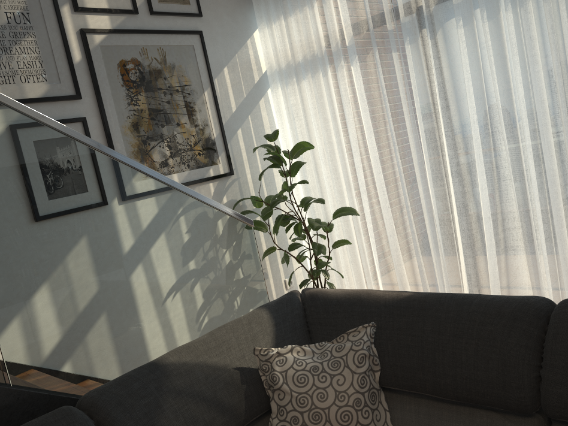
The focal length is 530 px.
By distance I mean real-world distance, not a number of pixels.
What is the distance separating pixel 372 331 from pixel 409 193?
188cm

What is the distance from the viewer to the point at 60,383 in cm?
163

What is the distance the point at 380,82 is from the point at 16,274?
243 cm

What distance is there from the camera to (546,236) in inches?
113

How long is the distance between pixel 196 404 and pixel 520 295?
2289 millimetres

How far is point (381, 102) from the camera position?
11.3ft

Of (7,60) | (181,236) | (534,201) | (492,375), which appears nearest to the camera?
(492,375)

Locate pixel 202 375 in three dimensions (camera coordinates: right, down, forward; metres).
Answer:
(-0.25, 0.49, 1.61)

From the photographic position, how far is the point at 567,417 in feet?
4.21

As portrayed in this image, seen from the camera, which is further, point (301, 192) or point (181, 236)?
point (301, 192)

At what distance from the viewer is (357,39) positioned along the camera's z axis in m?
3.34

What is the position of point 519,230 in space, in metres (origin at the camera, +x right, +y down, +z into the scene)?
(1.34, 0.10, 3.04)

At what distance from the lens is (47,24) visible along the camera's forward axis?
9.28 ft

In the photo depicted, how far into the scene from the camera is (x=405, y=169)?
339cm

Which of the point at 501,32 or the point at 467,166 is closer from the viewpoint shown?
the point at 501,32

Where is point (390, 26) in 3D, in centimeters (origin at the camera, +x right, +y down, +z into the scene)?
(63, -110, 315)

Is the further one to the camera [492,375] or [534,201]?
[534,201]

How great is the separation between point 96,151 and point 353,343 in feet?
3.42

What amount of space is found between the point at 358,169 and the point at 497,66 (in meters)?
1.08

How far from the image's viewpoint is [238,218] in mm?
2178

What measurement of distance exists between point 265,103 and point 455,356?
111 inches

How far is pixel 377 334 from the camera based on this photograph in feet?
5.61

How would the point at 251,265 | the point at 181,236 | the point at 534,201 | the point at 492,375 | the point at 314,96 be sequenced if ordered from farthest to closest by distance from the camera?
the point at 314,96
the point at 534,201
the point at 251,265
the point at 181,236
the point at 492,375
